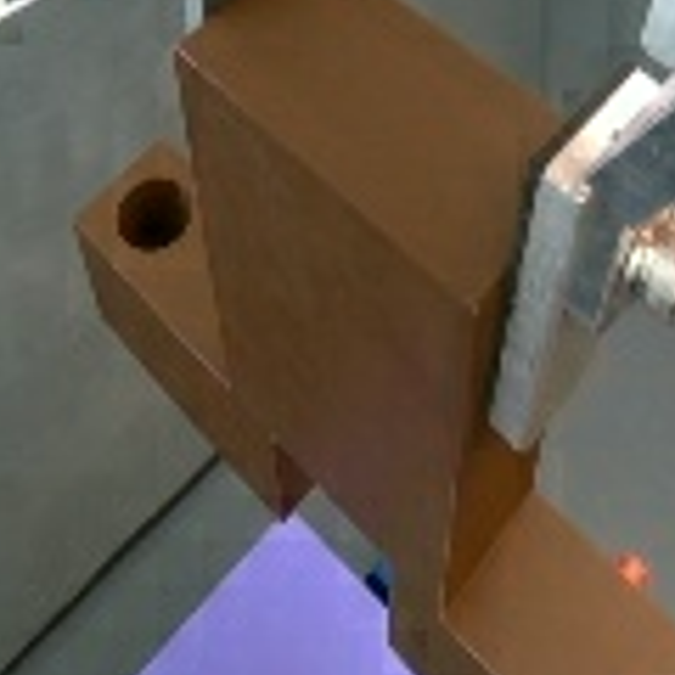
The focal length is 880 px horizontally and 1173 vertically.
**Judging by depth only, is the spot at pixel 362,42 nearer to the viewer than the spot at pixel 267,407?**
yes

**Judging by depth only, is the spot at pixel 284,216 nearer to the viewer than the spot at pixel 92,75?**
yes

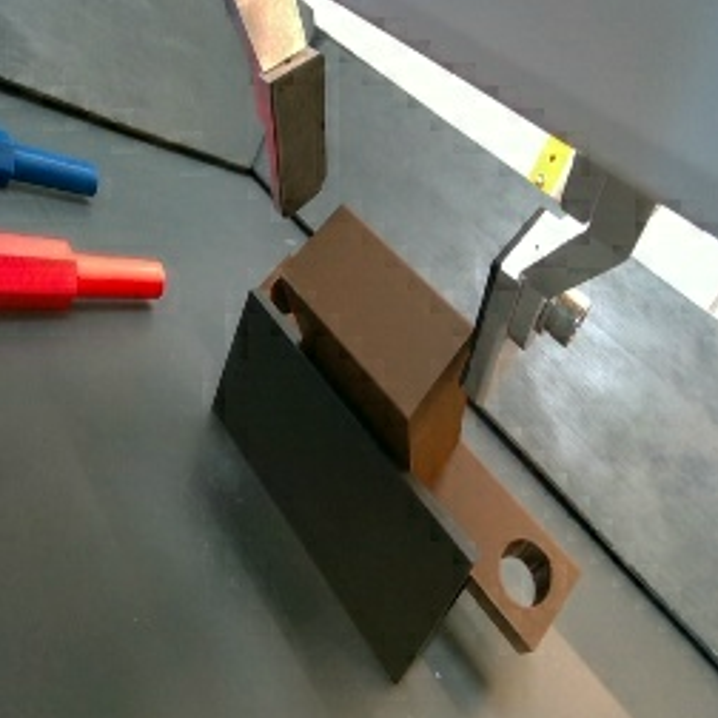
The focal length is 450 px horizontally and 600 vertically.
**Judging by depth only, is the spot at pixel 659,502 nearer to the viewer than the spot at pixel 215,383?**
no

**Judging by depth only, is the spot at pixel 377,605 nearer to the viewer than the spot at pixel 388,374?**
no

